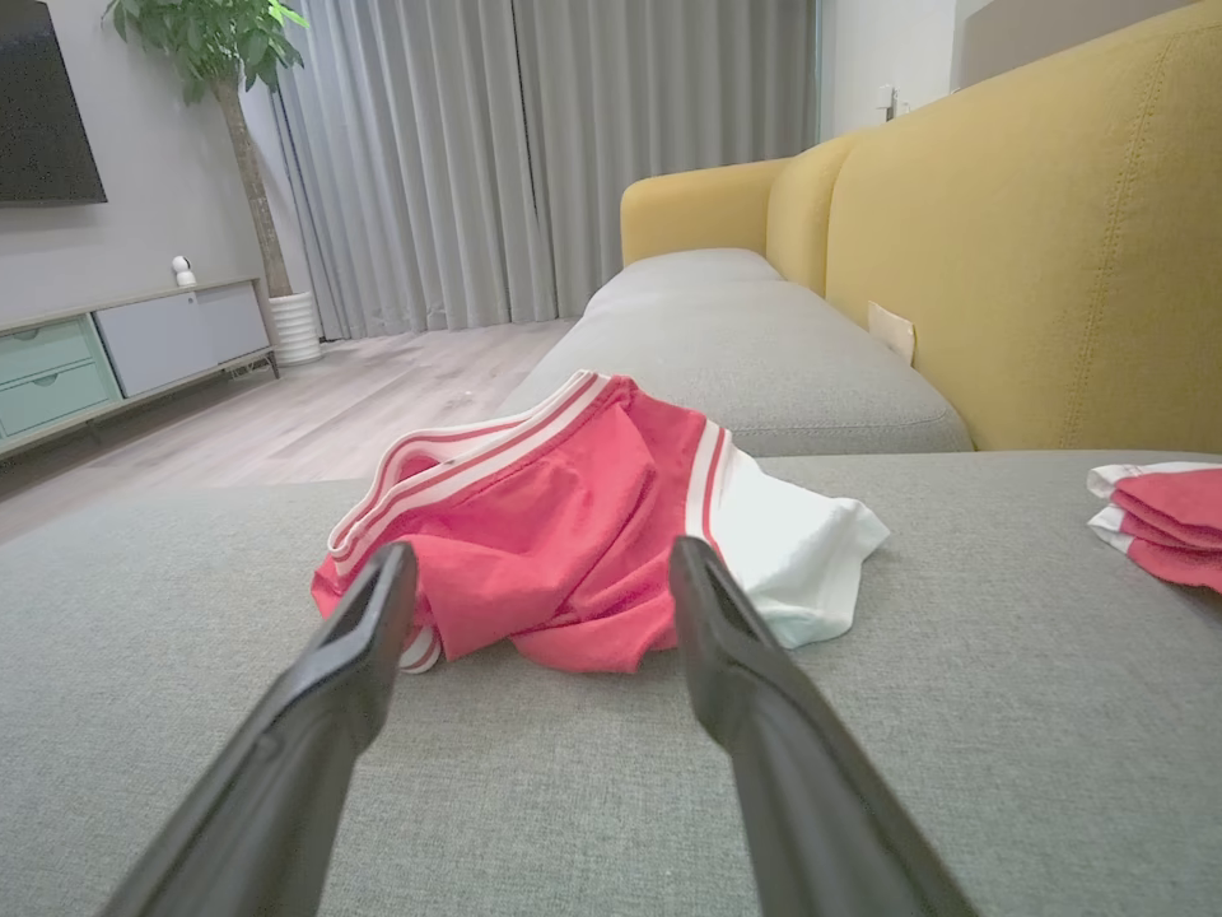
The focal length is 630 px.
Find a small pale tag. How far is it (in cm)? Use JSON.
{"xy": [886, 326], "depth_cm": 98.3}
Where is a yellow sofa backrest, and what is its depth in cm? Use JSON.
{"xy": [1090, 214], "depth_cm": 49.0}
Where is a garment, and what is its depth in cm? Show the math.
Location: (541, 501)
Endpoints: (341, 521), (878, 521)
Apparent size = 878 - 341 = 537 px
Physical size: about 26.9 cm
Distance = focal length * physical size / apparent size = 630 * 26.9 / 537 = 31.6 cm
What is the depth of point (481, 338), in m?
3.58
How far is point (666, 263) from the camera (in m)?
2.34
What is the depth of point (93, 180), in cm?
245.0
